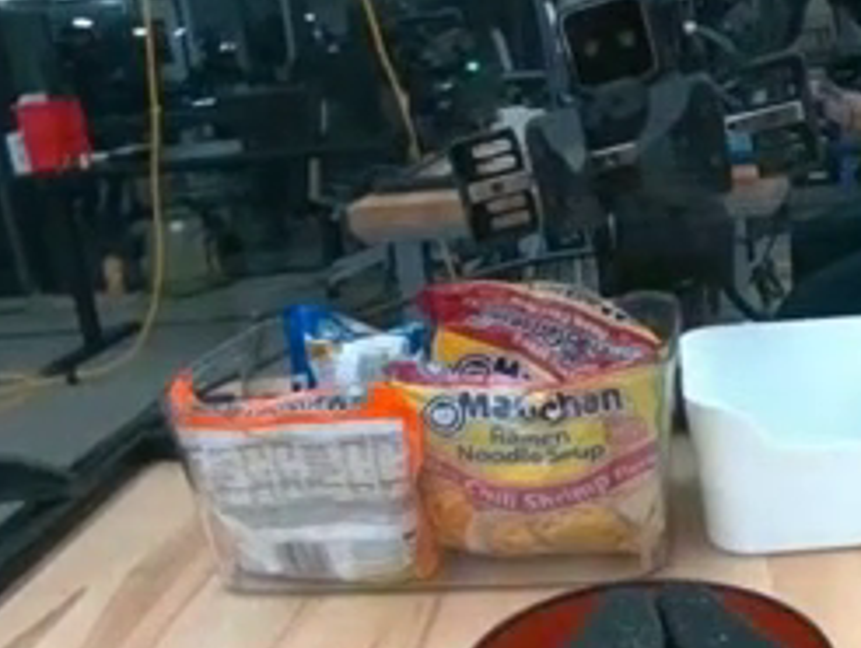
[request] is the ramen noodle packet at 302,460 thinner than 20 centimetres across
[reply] yes
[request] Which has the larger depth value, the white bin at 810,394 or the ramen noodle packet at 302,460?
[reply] I'd go with the white bin.
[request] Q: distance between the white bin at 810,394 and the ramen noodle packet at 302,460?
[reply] Best guess: 33.3 centimetres.
